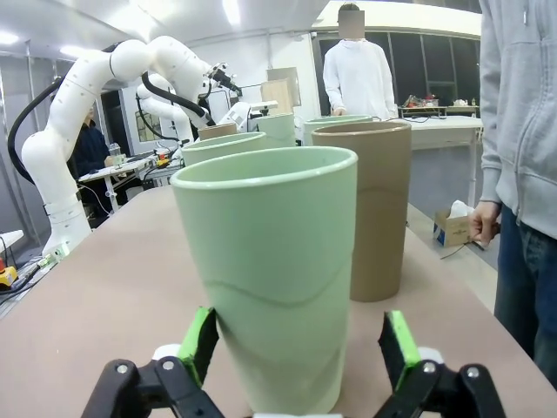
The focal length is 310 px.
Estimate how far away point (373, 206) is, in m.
0.246
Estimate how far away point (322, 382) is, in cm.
14.4
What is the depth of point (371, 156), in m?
0.224
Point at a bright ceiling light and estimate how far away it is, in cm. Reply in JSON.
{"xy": [235, 21], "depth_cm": 460.0}
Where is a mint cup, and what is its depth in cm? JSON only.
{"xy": [267, 215], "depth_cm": 9.4}
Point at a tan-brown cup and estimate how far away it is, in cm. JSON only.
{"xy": [381, 144], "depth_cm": 21.9}
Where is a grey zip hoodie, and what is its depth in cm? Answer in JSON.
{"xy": [506, 84], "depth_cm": 37.6}
